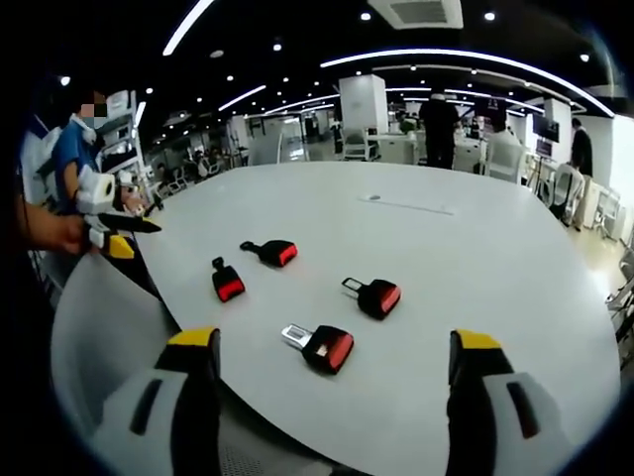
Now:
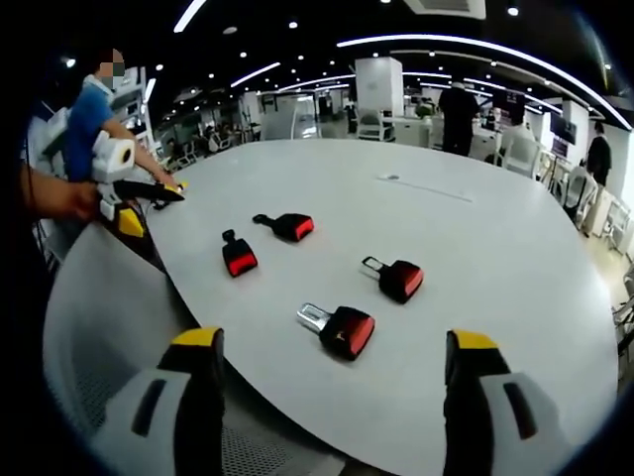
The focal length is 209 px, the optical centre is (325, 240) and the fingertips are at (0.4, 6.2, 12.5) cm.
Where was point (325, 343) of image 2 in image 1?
[308, 359]
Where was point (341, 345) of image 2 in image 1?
[321, 361]
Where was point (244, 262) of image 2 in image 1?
[232, 287]
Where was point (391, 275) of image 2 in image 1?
[369, 294]
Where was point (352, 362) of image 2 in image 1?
[334, 376]
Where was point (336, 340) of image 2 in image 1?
[317, 356]
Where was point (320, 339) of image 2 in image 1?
[303, 356]
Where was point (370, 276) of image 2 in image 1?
[350, 295]
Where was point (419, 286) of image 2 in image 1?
[397, 302]
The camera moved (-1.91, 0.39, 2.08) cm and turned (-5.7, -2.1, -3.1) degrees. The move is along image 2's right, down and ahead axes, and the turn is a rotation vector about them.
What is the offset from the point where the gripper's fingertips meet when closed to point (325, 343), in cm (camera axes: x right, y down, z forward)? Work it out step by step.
In image 1: (308, 359)
Lens distortion: too large to triangulate
Estimated depth ≈ 20.7 cm
Right of the camera ≈ 0.0 cm
Down from the camera ≈ 11.1 cm
Offset = (right, down, depth) - fingertips = (0.0, 11.1, 20.7) - (0.4, 6.2, 12.5) = (-0.4, 4.9, 8.2) cm
Would the fingertips close on that exact spot? no
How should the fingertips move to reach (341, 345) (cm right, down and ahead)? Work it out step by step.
In image 1: (321, 361)
Lens distortion: too large to triangulate
Estimated depth ≈ 19.2 cm
Right of the camera ≈ 1.6 cm
Down from the camera ≈ 10.6 cm
Offset = (right, down, depth) - fingertips = (1.6, 10.6, 19.2) - (0.4, 6.2, 12.5) = (1.2, 4.4, 6.7) cm
Would the fingertips close on that exact spot? no
